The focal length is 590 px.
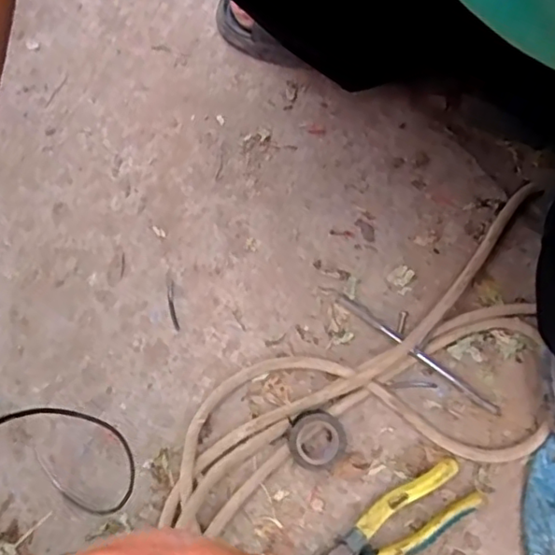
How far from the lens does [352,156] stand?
24.81 inches

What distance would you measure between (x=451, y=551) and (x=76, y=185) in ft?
1.69

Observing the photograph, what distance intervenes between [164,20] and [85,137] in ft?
0.55

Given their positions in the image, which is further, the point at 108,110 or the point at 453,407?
the point at 108,110

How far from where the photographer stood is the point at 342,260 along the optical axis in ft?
1.98

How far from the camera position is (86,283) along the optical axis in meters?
0.59

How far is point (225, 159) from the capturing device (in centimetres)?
62.8

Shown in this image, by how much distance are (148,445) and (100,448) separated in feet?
0.14

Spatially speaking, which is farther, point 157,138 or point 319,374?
point 157,138

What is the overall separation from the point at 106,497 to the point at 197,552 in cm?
37.3

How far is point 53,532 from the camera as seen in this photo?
0.53 metres

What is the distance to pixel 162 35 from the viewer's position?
665 millimetres

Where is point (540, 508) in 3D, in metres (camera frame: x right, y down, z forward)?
(0.238, 0.210, 0.532)

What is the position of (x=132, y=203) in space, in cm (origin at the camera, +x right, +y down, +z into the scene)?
(-15.2, -7.8, 61.6)

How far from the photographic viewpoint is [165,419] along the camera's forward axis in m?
0.56

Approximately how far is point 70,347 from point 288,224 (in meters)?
0.25

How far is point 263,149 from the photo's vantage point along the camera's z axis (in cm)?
63.3

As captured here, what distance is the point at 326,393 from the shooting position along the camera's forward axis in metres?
0.55

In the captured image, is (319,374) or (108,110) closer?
(319,374)

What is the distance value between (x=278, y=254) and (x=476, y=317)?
0.678 ft

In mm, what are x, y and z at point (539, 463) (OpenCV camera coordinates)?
(244, 174, 547)
